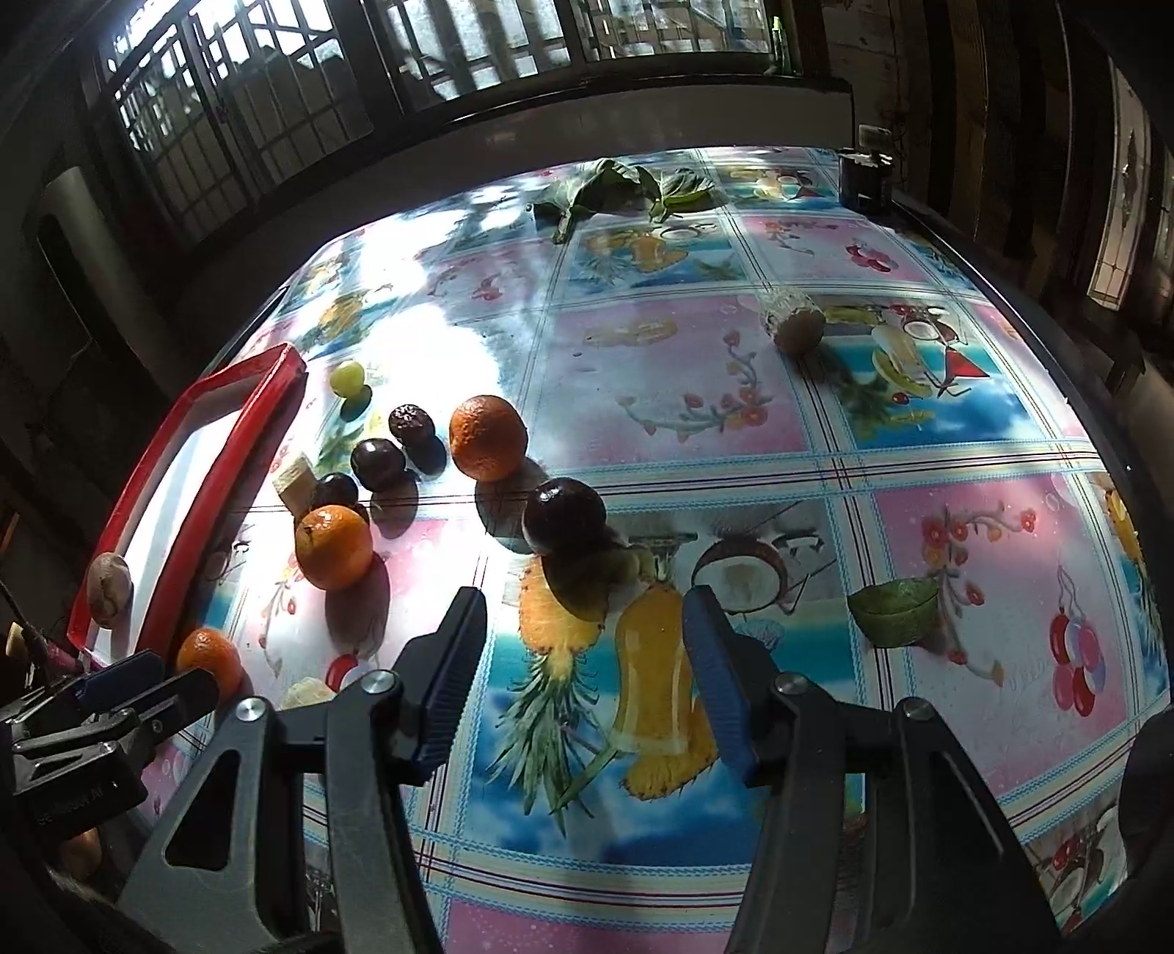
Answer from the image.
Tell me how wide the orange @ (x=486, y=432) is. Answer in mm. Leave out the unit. 32
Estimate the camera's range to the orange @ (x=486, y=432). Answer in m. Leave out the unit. 0.174
